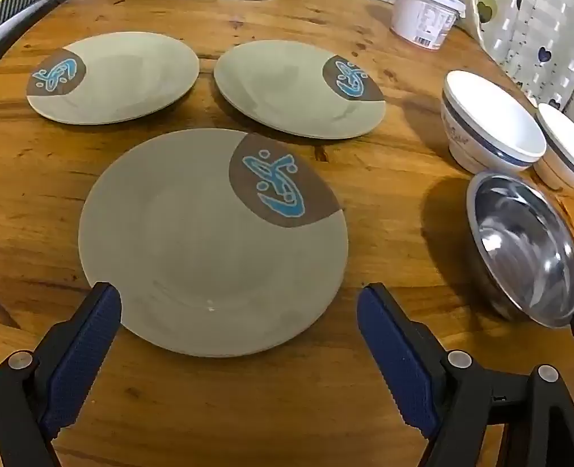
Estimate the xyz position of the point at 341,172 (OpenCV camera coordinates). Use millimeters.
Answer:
(41, -43, 250)

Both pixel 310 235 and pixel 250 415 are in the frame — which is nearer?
pixel 250 415

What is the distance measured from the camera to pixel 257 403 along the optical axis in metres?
0.153

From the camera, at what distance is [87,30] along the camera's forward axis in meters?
0.305

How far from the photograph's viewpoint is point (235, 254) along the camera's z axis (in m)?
0.191

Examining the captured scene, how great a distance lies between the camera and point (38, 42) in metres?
0.278

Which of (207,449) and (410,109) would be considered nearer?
(207,449)

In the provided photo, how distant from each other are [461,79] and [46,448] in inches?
13.97

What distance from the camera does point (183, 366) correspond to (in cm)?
15.4

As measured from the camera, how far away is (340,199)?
23.6 centimetres

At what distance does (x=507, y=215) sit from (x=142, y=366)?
0.906 ft

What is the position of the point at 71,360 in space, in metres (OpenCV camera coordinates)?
(-0.050, 0.032, 0.068)

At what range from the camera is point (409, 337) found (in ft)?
0.280

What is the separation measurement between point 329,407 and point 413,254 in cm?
11.4

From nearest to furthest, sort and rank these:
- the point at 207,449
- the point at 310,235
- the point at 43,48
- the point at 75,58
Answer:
the point at 207,449
the point at 310,235
the point at 75,58
the point at 43,48

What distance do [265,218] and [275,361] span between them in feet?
0.276

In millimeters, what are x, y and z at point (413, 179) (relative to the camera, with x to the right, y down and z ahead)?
(102, -41, 265)

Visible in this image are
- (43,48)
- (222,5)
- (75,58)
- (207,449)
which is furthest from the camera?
(222,5)

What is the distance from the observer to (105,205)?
177mm

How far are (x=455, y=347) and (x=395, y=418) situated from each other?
0.061 metres

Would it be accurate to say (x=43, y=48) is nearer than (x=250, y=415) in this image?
No

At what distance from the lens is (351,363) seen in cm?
17.4

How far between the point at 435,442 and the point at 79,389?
3.20 inches
